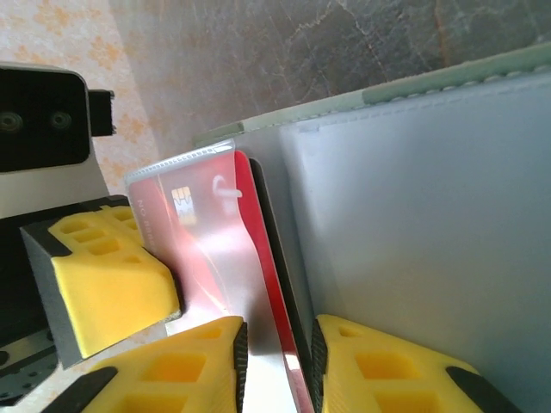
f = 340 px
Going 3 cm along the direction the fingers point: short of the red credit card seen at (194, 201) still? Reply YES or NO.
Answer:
NO
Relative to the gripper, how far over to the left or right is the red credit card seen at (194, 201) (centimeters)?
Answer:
Left 2.3 cm
